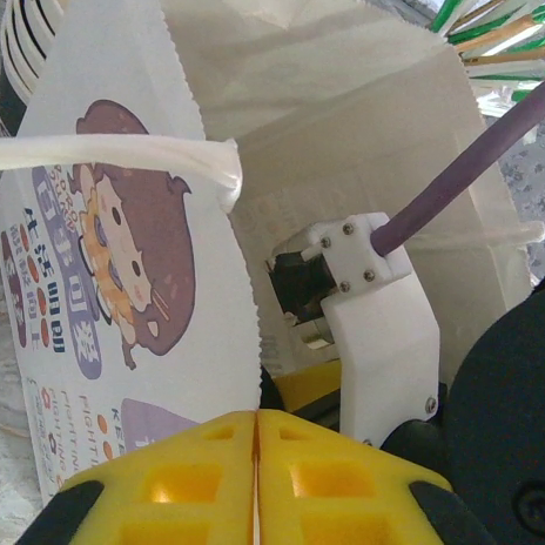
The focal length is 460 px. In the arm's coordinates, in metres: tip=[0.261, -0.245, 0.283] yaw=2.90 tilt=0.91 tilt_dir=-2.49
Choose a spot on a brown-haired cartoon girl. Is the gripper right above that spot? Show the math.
Brown-haired cartoon girl: pixel (138, 251)
Spot straight below the gripper: (1, 386)
Error right in the picture: about -0.008 m, after correcting for the viewing angle (in raw pixels, the point is right of the landing spot)
Error up in the picture: about 0.046 m
Picture right, in the arm's axes = (cos(yaw), sin(yaw)) = (cos(2.90), sin(2.90)) = (-0.971, 0.239)
Picture up, in the arm's axes = (-sin(yaw), cos(yaw)) = (-0.239, -0.971)
Move = error right * picture right + error up * picture up = -0.008 * (-0.971, 0.239) + 0.046 * (-0.239, -0.971) = (-0.003, -0.047) m
Target = tip + move = (0.261, -0.245) + (-0.003, -0.047) = (0.258, -0.292) m
Length of the move = sqrt((-0.003)^2 + (-0.047)^2) = 0.047 m
Lined up (within 0.02 m)? 0.047 >= 0.02, so no
